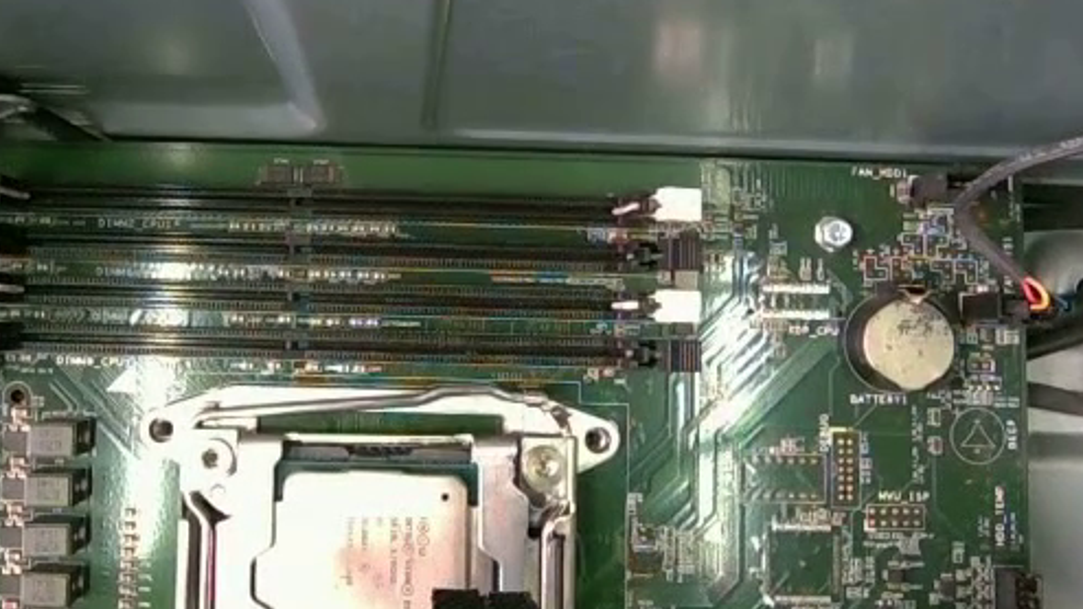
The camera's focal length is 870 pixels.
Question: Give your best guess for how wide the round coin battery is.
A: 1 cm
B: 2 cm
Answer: B

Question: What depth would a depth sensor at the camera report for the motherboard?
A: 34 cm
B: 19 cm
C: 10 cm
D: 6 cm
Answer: B

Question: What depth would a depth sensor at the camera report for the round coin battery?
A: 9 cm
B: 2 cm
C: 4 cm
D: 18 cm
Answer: D

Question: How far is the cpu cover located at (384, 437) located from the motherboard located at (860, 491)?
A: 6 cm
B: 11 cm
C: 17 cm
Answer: B

